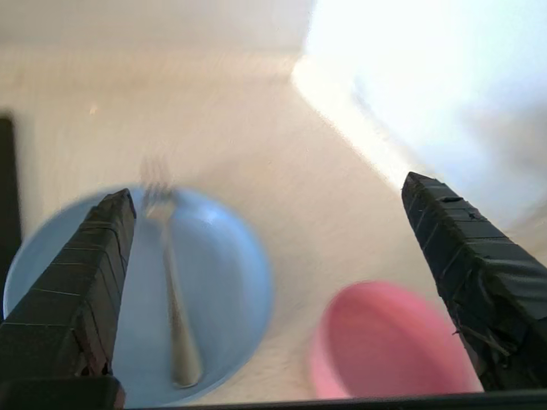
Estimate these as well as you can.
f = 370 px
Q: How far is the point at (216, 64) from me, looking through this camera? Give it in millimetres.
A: about 568 millimetres
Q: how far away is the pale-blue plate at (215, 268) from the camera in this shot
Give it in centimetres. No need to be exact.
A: about 33 centimetres
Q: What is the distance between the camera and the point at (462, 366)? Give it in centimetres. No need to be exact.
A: about 25 centimetres
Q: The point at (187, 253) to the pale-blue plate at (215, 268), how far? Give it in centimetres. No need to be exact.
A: about 3 centimetres
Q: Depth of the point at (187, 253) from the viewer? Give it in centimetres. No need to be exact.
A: about 34 centimetres
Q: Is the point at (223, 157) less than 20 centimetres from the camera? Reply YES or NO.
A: NO
